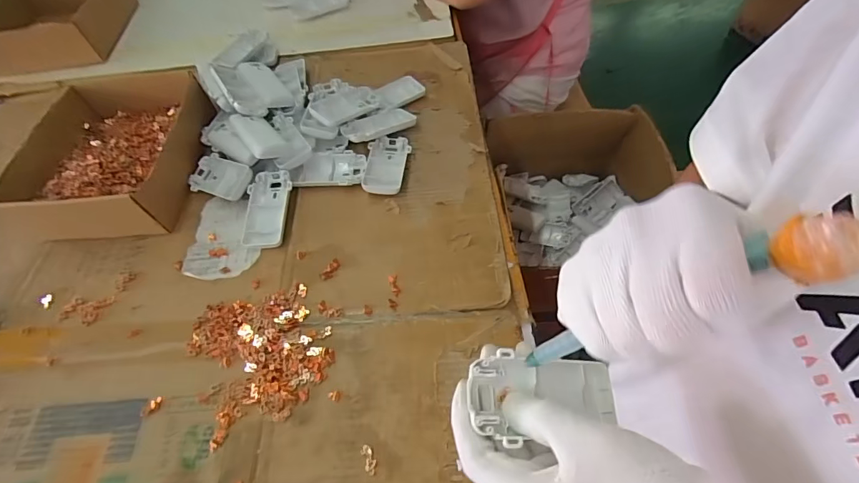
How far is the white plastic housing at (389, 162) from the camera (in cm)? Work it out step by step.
Opposite edges: (391, 137), (380, 195)
Physical size ≈ 7.2 cm
Size in pixels = √((391 - 380)² + (195 - 137)²) = 59 px
Focal length ≈ 430 px
Depth = focal length × physical size / size in pixels = 430 × 7.2 / 59 = 52.5 cm
